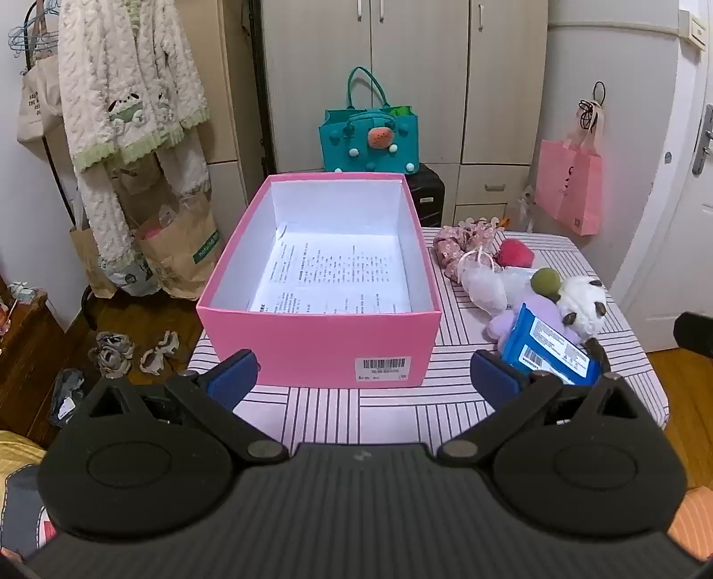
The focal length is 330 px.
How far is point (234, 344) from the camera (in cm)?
27.7
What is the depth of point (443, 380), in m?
0.33
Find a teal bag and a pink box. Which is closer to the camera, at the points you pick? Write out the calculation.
Teal bag: pixel (360, 139), depth ~ 92.3 cm
Pink box: pixel (323, 282), depth ~ 44.6 cm
Depths: 44.6 < 92.3
Closer: pink box
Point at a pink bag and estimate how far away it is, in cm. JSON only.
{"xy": [568, 192], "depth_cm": 91.4}
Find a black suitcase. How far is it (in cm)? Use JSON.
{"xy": [427, 188], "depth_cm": 102.2}
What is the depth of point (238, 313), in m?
0.25
